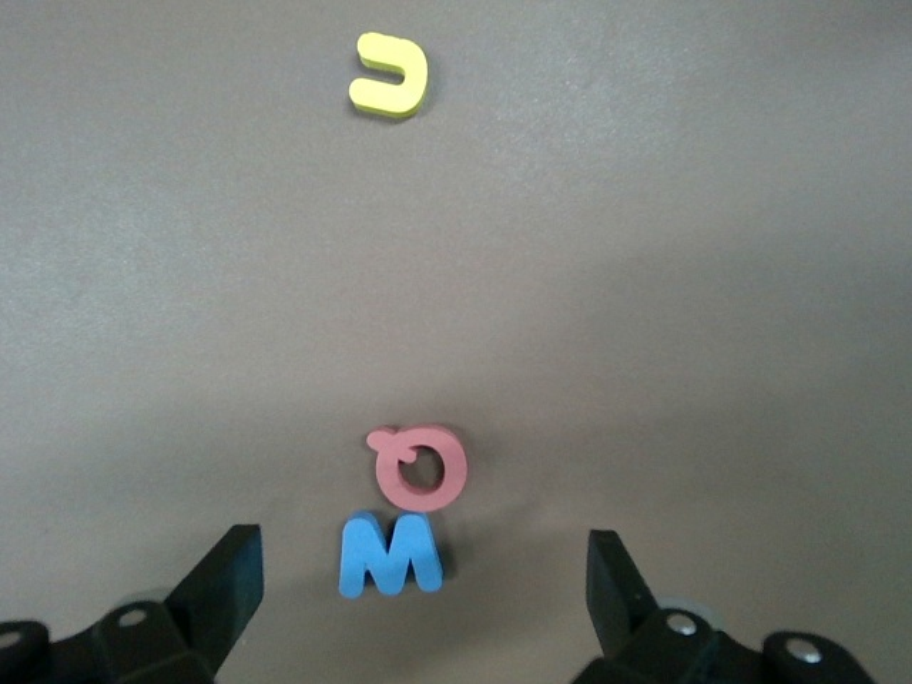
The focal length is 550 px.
- What left/right and up/down correction puts the yellow letter seen at (415, 77) dead ahead of the jaws, in cm? Positive means right and up.
= (-0.4, +14.8)
- Along the approach direction, how far is the yellow letter seen at (415, 77) past the fingertips, in cm?
= 2.7
